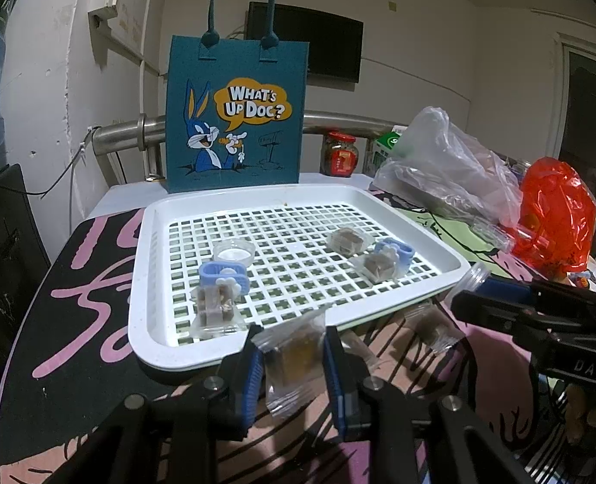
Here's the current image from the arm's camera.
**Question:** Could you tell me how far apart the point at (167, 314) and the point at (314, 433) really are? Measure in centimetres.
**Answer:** My estimate is 13.6cm.

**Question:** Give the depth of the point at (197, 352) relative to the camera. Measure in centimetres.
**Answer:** It's 12.9cm away.

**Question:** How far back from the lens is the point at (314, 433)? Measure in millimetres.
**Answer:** Around 125mm.

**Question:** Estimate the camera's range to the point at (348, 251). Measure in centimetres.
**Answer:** 27.1cm or so.

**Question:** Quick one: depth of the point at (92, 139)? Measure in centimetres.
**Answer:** 39.1cm or so.

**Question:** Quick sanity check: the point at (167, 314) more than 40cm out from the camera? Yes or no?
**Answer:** no

